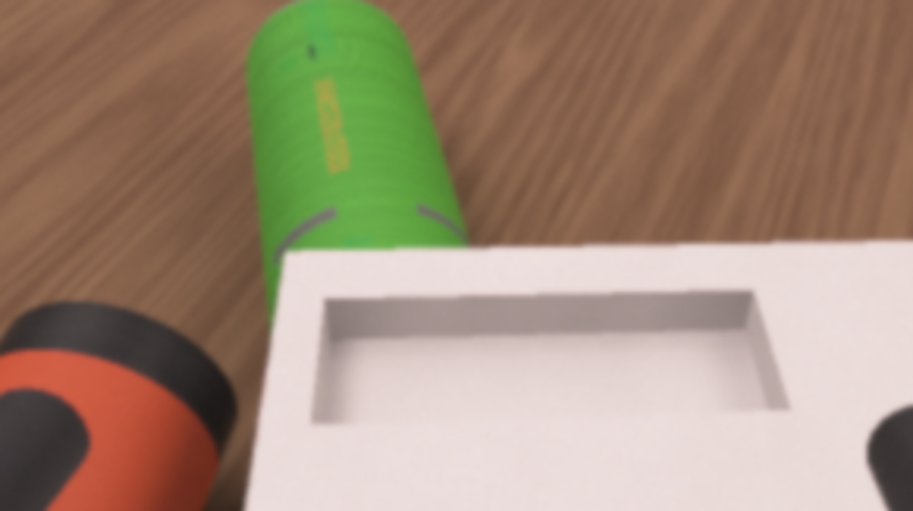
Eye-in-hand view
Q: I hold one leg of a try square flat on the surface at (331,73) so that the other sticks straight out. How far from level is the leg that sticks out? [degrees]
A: 86
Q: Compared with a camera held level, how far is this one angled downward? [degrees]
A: 41
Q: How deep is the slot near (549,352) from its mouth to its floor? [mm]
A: 11
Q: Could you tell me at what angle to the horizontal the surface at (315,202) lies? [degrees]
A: 26
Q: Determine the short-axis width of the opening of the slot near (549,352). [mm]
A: 31
